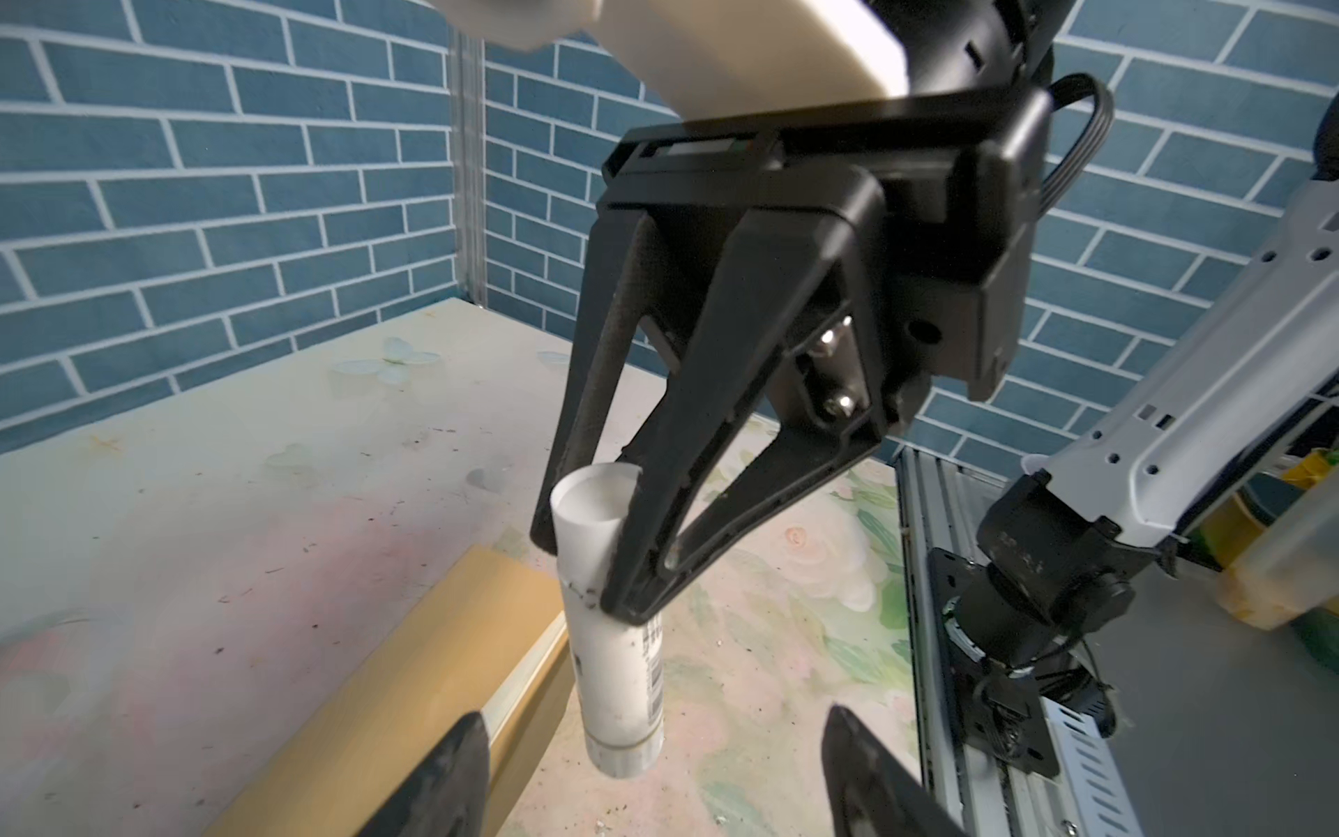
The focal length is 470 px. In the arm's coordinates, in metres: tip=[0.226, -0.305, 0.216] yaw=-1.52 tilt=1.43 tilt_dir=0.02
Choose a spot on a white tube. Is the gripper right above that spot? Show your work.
White tube: at (616, 652)
Spot straight below the gripper: below the picture
Gap right in the picture ≈ -0.006 m
Gap up in the picture ≈ 0.019 m
Picture right, in the arm's axes = (cos(yaw), sin(yaw)) = (cos(-1.52), sin(-1.52)) = (0.051, -0.999)
Picture up, in the arm's axes = (-sin(yaw), cos(yaw)) = (0.999, 0.051)
Move = gap right × picture right + gap up × picture up = -0.006 × (0.051, -0.999) + 0.019 × (0.999, 0.051) = (0.019, 0.007) m
Goal = tip + move = (0.226, -0.305) + (0.019, 0.007) = (0.245, -0.298) m
Distance to move = √(0.019² + 0.007²) = 0.02025 m
Lined up (within 0.02 m)? 0.02025 ≥ 0.02, so no
